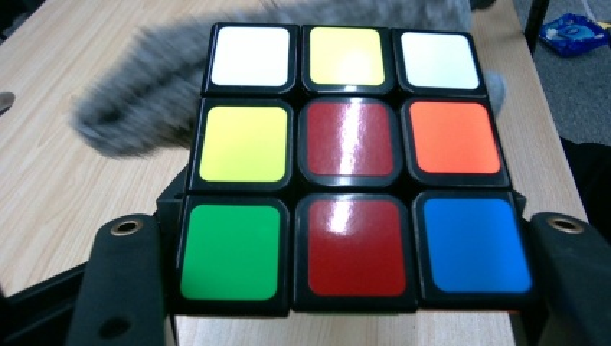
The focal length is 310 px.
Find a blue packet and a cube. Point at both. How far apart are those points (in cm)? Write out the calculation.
Blue packet: at (574, 33), depth ≈ 110.0 cm
Cube: at (349, 163), depth ≈ 7.4 cm
Difference across the image ≈ 106.1 cm
Depth difference = 110.0 − 7.4 = 102.6 cm
Total distance = √(difference across the image² + depth difference²) = √(106.1² + 102.6²) = 147.6 cm
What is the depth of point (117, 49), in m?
0.352
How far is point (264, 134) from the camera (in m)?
0.076
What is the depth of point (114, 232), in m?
0.070
